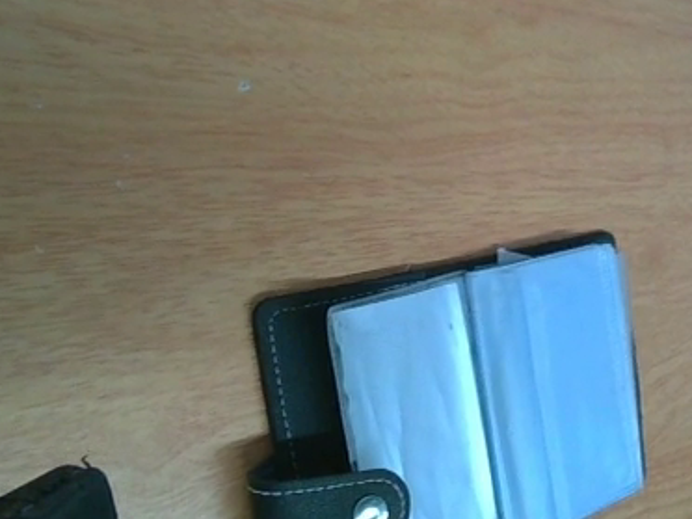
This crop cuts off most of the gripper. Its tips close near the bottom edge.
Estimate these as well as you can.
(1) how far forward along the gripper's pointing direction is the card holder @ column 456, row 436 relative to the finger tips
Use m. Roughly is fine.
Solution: Around 0.11 metres.
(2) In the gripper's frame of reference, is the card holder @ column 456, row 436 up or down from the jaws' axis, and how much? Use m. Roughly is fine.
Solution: Down: 0.08 metres.
